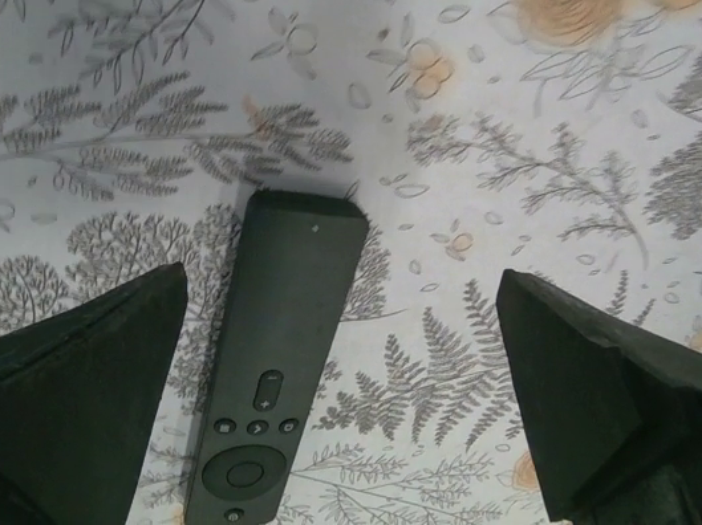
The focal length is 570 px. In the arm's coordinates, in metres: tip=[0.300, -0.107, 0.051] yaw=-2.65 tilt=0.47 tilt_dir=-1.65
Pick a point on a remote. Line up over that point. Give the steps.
Remote: at (303, 239)
Going straight down, the gripper lands at: (313, 230)
Error right in the image ≈ -0.004 m
Error up in the image ≈ -0.003 m
Image right, in the arm's axes = (cos(yaw), sin(yaw)) = (cos(-2.65), sin(-2.65)) = (-0.882, -0.472)
Image up, in the arm's axes = (-sin(yaw), cos(yaw)) = (0.472, -0.882)
Move = error right × image right + error up × image up = -0.004 × (-0.882, -0.472) + (-0.003) × (0.472, -0.882) = (0.002, 0.005) m
New position = tip + move = (0.300, -0.107) + (0.002, 0.005) = (0.302, -0.102) m
Distance to move = √(0.002² + 0.005²) = 0.005 m
Already lined up (within 0.02 m)? 0.005 < 0.02, so yes
